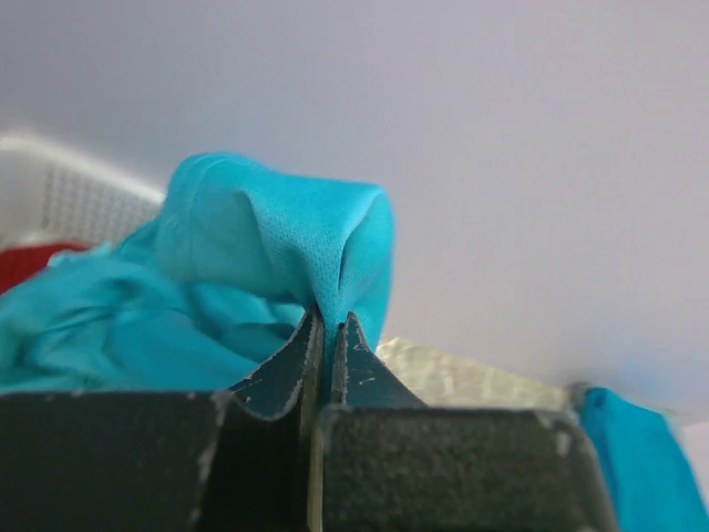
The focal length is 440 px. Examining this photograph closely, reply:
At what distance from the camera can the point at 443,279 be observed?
0.483 metres

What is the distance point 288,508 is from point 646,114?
33.0cm

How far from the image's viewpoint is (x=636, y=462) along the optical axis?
2.129 ft

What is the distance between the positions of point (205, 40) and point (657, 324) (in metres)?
0.567

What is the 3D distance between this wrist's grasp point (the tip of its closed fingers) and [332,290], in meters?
0.024

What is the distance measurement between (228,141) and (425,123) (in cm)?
15.4

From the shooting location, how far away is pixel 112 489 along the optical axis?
0.097 feet

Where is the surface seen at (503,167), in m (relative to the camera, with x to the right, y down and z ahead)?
(0.118, -0.079, 0.337)

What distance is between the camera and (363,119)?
312 millimetres

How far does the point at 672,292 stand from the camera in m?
0.459

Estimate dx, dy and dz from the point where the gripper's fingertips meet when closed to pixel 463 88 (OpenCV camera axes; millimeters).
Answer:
(79, -136, 134)

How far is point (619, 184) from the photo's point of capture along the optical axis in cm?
33.8

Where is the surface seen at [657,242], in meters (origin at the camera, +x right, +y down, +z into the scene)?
(0.279, -0.024, 0.393)

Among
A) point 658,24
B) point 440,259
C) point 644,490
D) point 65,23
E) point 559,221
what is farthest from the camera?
point 644,490

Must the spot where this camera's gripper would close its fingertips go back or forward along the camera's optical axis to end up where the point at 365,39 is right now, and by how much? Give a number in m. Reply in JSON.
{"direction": "forward", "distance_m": 0.113}

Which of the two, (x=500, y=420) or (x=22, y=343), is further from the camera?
(x=22, y=343)

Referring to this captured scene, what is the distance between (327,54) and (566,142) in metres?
0.180

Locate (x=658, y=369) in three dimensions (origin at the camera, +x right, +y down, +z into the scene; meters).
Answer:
(0.455, 0.150, 0.639)

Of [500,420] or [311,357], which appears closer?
[500,420]

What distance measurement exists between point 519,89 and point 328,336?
0.787 ft

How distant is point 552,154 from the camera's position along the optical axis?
32.1 cm

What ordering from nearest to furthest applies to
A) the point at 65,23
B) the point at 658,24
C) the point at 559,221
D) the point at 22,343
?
1. the point at 658,24
2. the point at 65,23
3. the point at 22,343
4. the point at 559,221

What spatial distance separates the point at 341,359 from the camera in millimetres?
98

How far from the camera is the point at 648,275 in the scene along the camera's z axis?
17.25 inches

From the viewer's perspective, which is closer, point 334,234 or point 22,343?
point 334,234

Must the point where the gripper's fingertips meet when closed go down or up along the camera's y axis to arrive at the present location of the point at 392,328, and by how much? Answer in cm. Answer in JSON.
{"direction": "down", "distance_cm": 6.4}

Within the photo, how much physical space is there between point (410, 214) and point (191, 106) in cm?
20.1
